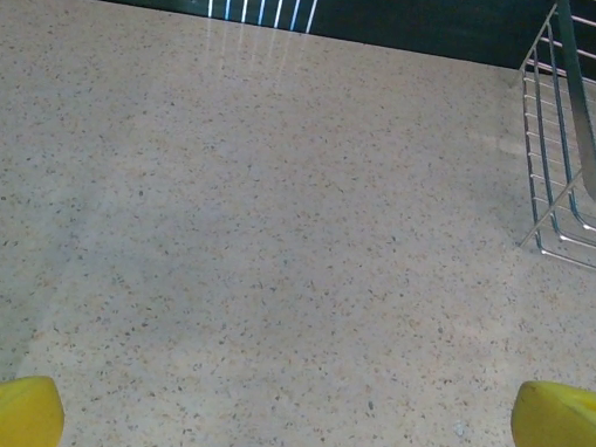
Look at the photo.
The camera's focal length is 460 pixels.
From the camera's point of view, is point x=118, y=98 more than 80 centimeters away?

no

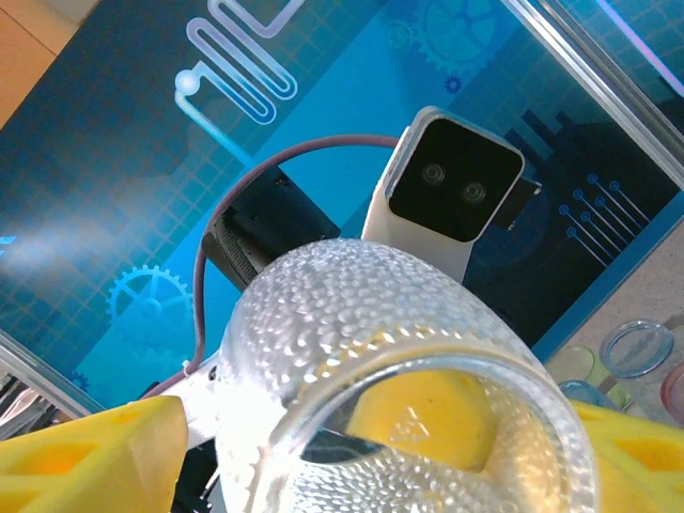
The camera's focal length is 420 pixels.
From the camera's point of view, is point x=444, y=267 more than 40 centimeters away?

no

